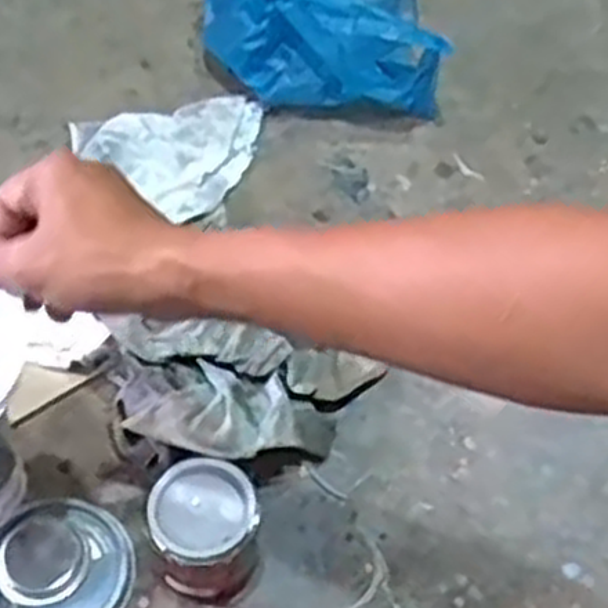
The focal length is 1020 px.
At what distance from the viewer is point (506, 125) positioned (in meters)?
0.887

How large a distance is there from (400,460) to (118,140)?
1.152 ft

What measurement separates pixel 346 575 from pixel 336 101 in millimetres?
408

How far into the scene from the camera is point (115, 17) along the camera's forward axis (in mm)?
944

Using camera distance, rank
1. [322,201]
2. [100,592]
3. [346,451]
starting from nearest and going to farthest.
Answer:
[100,592] < [346,451] < [322,201]

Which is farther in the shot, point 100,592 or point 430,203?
point 430,203

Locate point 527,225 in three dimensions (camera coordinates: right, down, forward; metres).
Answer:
(0.083, -0.029, 0.389)

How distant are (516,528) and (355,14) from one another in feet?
1.342

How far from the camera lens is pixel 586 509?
2.281 ft

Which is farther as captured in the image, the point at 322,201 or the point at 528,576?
the point at 322,201

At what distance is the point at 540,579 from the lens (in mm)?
664

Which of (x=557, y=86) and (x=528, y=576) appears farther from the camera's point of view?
(x=557, y=86)

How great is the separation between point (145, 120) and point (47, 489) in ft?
1.080

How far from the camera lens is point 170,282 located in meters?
0.471

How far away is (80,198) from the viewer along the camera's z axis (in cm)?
49.8

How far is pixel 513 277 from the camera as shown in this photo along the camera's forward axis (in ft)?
1.280

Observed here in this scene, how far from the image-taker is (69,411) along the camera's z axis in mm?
728

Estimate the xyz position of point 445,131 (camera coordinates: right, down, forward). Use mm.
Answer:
(118, -144, 882)

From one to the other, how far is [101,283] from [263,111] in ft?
1.426

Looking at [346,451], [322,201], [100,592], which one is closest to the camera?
[100,592]

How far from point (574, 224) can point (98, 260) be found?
219 mm

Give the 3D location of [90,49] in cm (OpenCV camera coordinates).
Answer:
(-19.0, -22.5, 92.2)

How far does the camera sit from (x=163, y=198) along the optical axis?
0.805 meters
